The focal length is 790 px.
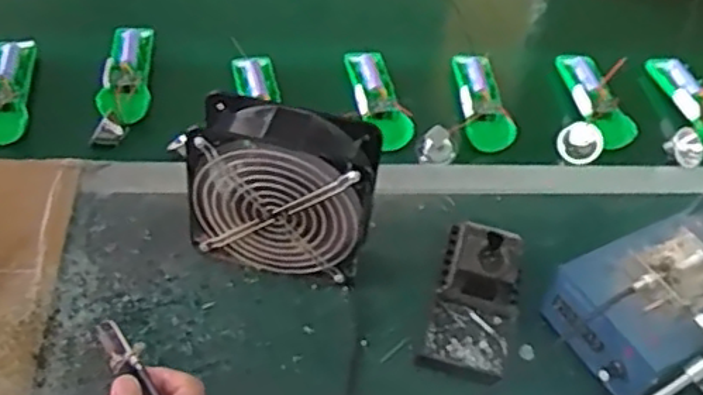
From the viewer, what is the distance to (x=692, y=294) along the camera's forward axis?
60.2cm

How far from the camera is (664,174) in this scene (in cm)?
80.7

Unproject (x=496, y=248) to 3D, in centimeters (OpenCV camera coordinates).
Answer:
(11.7, 4.1, 63.2)

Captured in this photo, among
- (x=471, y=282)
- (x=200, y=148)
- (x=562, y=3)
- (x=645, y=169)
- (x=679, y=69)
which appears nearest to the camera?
(x=200, y=148)

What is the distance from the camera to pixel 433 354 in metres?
0.62

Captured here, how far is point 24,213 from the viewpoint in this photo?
2.019 ft

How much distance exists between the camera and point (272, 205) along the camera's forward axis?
59.5cm

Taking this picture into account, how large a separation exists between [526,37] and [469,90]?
33.4 cm

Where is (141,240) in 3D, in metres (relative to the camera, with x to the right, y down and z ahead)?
(-0.170, 0.035, 0.637)

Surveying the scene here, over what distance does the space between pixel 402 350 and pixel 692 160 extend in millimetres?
419

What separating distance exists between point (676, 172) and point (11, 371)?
649 mm

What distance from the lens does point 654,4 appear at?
1.07m

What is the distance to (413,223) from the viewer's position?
0.72 meters

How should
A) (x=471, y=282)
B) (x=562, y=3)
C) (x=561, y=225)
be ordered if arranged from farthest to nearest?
(x=562, y=3) > (x=561, y=225) > (x=471, y=282)

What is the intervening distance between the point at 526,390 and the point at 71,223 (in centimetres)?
37.9

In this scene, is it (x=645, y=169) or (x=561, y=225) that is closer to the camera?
(x=561, y=225)

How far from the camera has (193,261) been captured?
0.63m

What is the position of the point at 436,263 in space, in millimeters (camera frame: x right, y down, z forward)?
(73, 57, 680)

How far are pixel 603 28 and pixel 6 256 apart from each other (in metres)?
0.85

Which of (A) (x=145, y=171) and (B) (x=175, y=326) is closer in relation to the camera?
(B) (x=175, y=326)

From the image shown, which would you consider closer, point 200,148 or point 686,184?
point 200,148

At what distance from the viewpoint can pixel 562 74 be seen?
91.4 centimetres

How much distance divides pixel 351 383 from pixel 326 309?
0.222ft
